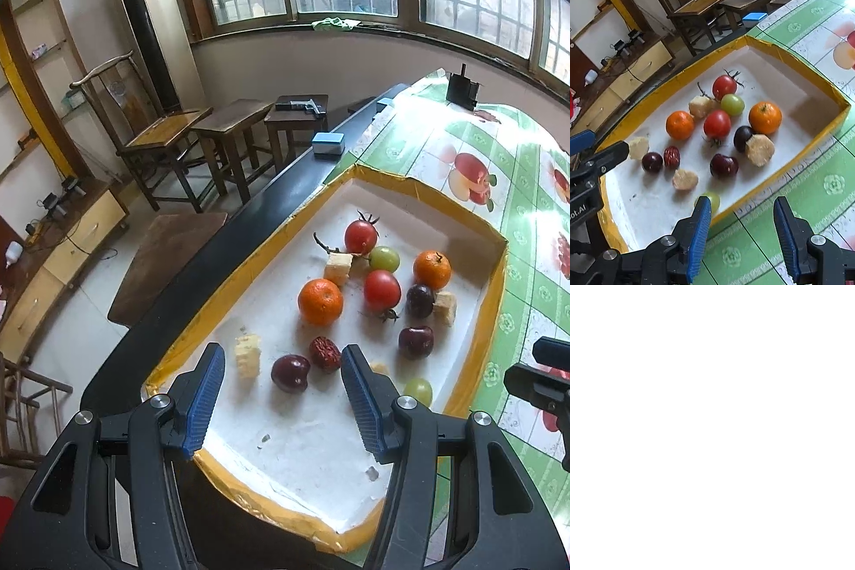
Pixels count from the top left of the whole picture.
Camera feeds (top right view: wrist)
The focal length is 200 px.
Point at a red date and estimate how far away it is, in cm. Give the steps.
Pixel: (672, 156)
Edges: (672, 145), (672, 170)
Size in pixels = 170 - 145 = 25 px
True size ~ 2.9 cm
Depth = focal length * true size / size in pixels = 200 * 2.9 / 25 = 23.2 cm
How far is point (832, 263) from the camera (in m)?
0.060
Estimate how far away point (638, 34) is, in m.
1.356
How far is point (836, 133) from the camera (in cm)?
20.4
